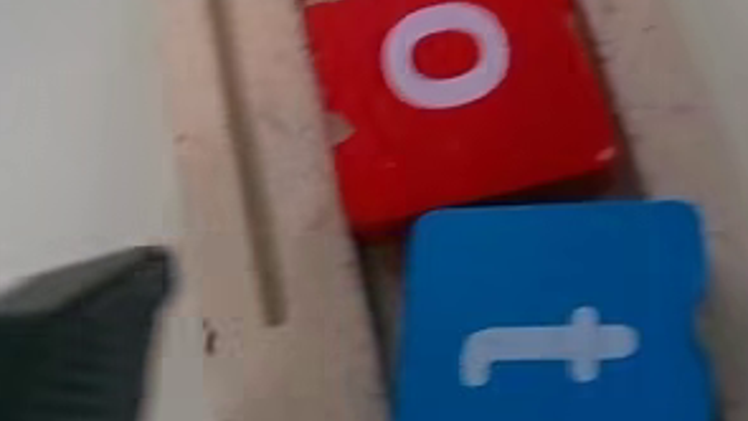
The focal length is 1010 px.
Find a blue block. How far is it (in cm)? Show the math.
Position in the image: (551, 374)
Endpoints: (401, 361), (706, 361)
Size in pixels = 706 - 401 = 305 px
Physical size: about 3.0 cm
Distance from the camera = focal length * physical size / size in pixels = 1010 * 3.0 / 305 = 9.9 cm
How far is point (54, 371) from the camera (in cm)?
7.3
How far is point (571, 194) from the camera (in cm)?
11.2
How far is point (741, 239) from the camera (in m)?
0.114
